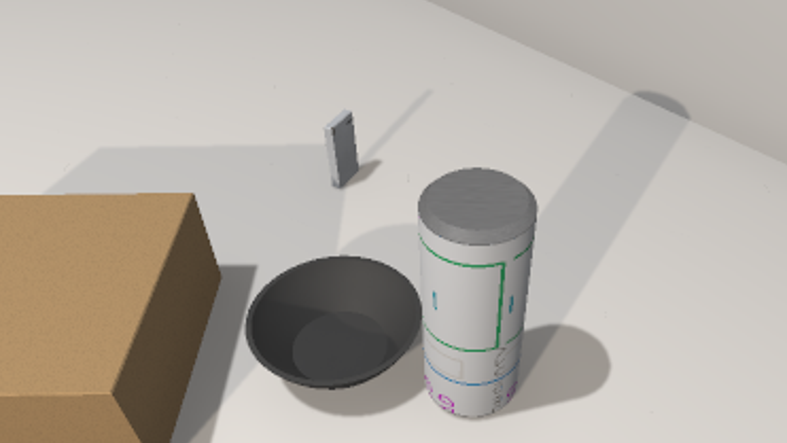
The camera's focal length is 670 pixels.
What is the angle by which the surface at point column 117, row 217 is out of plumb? 90 degrees
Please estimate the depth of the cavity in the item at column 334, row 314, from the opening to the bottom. 2.8 centimetres
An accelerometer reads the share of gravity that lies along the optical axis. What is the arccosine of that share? 51 degrees
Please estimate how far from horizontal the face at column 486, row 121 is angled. 0 degrees
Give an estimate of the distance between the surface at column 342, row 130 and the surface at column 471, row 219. 24.7 centimetres
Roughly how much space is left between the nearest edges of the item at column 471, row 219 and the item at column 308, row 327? 0.5 centimetres
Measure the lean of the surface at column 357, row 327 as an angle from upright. 90 degrees
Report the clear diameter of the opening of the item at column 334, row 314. 9.4 centimetres
